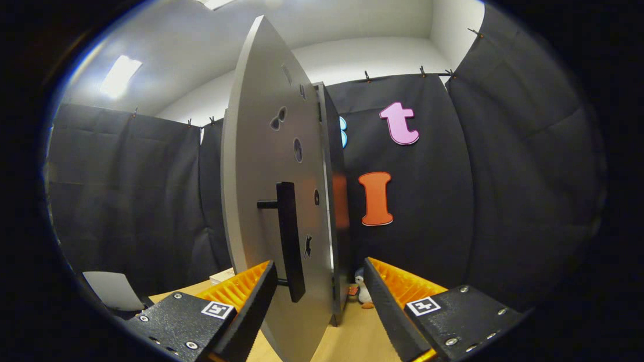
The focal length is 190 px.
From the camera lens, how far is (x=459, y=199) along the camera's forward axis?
79.6 cm

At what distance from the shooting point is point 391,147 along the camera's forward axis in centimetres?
94.7

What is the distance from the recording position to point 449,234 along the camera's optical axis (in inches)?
31.09

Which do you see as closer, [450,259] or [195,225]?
[450,259]

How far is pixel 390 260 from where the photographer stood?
2.864ft

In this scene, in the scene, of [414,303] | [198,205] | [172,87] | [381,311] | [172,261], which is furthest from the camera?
[172,87]

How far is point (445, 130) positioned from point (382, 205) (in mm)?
595

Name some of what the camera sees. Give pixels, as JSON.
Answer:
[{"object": "dark bar handle", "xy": [289, 239]}, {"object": "black cloth wall", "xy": [126, 199]}, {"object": "small penguin toy", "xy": [363, 292]}, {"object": "grey shoe cabinet door", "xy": [266, 187]}, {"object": "light wooden table", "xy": [347, 347]}]

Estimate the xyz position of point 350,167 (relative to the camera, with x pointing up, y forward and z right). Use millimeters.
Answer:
(79, 995, 150)

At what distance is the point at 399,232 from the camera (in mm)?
880

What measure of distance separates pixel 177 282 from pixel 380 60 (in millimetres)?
2513

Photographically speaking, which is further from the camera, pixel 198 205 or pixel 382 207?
pixel 198 205

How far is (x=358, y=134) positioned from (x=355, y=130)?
0.04 meters

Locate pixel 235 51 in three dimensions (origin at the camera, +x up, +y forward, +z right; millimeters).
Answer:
(1843, 1628, -1054)

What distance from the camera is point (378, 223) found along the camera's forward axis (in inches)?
36.12

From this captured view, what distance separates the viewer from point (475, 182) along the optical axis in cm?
76.7

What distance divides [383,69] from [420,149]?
2.858ft

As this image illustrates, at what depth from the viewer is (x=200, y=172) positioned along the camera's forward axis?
1.29 meters
